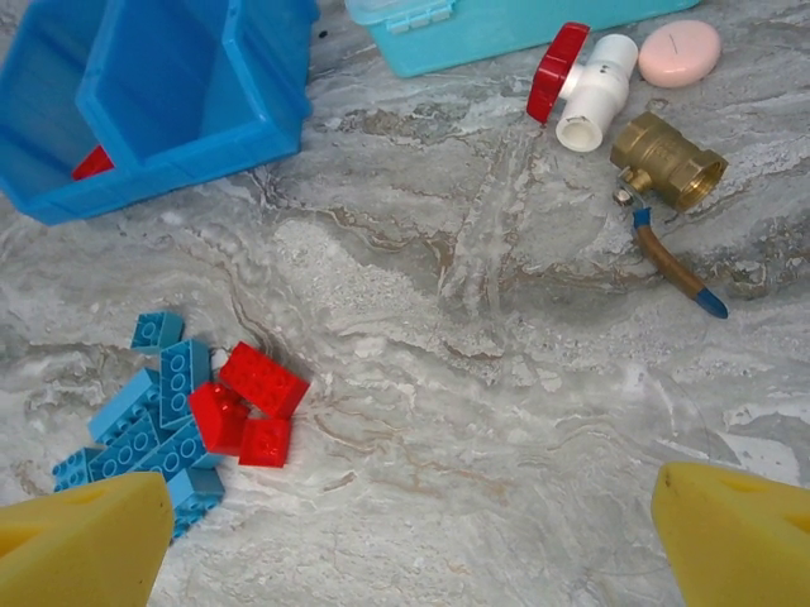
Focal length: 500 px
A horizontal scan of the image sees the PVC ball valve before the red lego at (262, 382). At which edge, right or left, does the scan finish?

left

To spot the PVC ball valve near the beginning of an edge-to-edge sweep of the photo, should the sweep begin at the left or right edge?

right

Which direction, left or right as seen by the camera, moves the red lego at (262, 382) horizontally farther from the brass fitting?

left

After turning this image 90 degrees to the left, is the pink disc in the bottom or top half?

top

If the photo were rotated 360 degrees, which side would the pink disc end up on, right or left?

right

